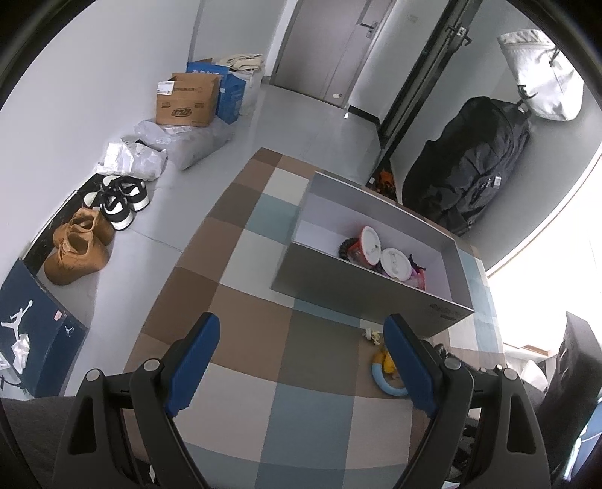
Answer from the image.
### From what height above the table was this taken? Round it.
0.17 m

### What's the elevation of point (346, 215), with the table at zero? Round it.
0.03 m

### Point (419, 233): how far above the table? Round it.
0.04 m

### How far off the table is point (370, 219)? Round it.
0.03 m

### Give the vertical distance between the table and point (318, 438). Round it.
0.00 m

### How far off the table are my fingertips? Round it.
0.05 m

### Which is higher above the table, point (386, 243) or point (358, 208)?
point (358, 208)

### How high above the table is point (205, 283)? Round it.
0.00 m

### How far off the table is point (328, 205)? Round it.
0.03 m

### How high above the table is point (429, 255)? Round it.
0.03 m

